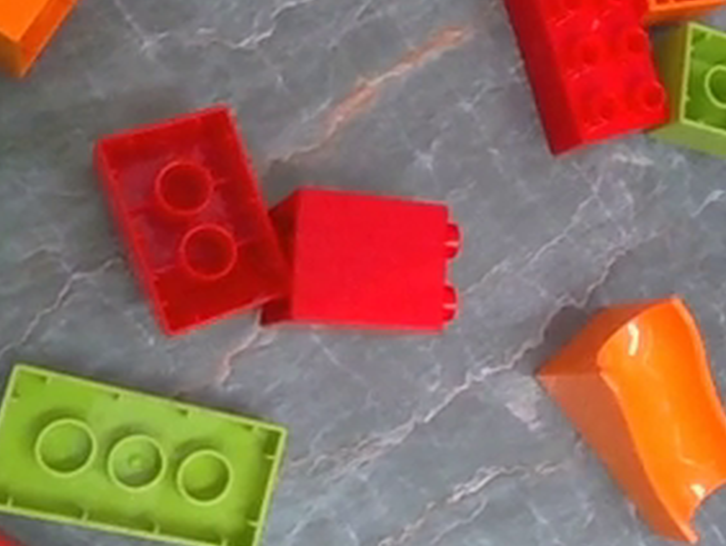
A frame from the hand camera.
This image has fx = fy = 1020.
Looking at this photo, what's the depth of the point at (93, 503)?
24.2 centimetres
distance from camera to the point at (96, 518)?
23.8 centimetres
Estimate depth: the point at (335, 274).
24.1 centimetres
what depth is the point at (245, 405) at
26.4 centimetres
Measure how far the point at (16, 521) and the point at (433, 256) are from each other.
11.4 centimetres
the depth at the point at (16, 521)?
24.5 centimetres
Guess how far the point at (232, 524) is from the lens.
24.9 centimetres
